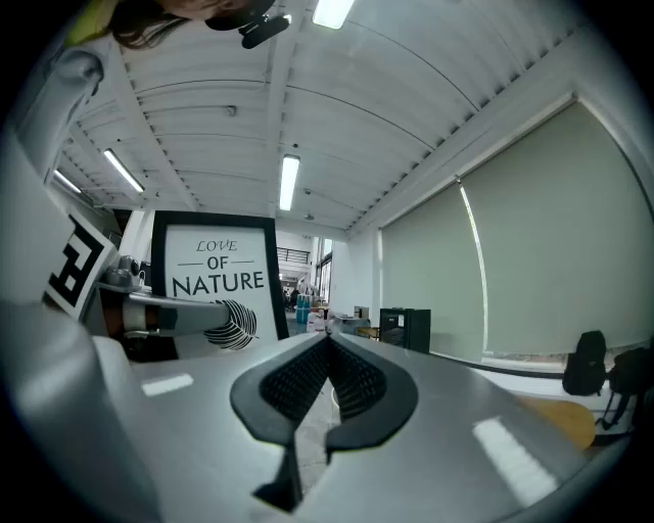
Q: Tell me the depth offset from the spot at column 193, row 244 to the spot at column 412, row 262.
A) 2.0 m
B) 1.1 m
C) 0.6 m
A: A
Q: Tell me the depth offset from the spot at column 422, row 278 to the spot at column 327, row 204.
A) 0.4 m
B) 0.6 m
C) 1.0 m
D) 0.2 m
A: C
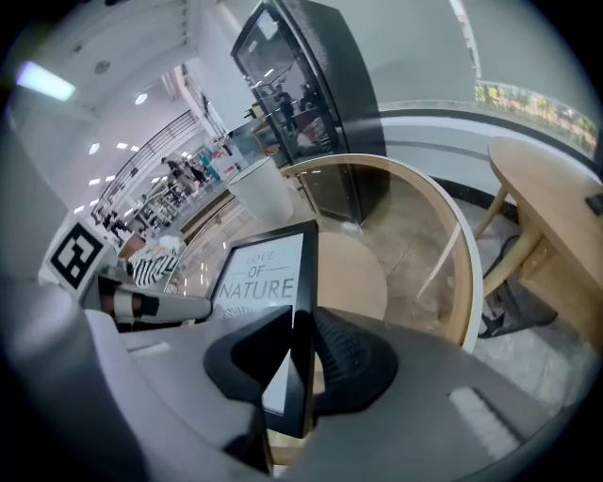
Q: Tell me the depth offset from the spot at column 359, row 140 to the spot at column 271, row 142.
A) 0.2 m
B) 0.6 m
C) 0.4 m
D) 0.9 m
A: D
